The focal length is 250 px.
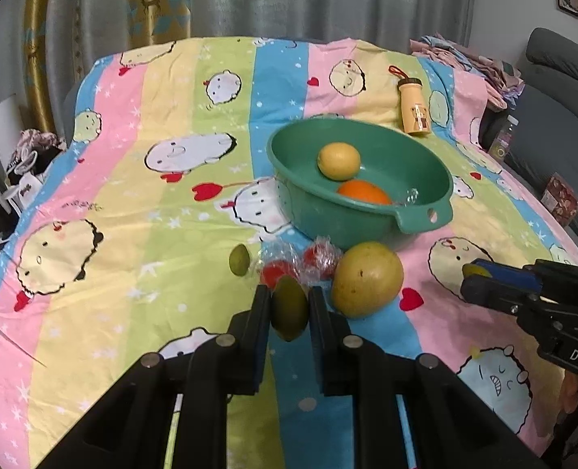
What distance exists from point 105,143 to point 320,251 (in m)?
0.518

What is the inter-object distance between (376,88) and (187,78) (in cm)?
43.4

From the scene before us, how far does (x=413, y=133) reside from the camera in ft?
1.653

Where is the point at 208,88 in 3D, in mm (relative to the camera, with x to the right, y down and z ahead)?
(-172, -310, 445)

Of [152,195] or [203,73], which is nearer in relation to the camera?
[152,195]

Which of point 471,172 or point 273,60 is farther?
point 273,60

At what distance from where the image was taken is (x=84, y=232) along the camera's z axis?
0.240 m

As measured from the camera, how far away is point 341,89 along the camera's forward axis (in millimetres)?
477

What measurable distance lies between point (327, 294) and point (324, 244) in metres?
0.043

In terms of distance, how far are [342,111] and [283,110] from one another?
0.137 metres

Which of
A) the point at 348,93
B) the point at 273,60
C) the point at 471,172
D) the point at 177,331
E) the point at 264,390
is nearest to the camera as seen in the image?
the point at 264,390

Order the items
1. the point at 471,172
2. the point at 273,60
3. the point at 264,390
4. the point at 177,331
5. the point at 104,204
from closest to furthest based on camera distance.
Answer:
1. the point at 264,390
2. the point at 177,331
3. the point at 104,204
4. the point at 471,172
5. the point at 273,60

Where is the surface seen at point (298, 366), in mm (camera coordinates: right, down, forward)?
(6, 96, 162)

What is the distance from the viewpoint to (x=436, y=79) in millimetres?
521

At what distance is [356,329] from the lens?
184mm

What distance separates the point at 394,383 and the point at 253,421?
116 millimetres

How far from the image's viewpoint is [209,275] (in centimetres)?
21.9

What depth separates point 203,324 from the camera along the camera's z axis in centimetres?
18.5

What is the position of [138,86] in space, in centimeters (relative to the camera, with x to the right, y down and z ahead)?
(-33.0, -32.0, 39.9)

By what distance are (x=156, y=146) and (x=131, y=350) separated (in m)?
0.385

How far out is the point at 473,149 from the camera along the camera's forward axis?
545mm

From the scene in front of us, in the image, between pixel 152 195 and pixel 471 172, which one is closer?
pixel 152 195

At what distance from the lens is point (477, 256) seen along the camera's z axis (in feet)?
0.781
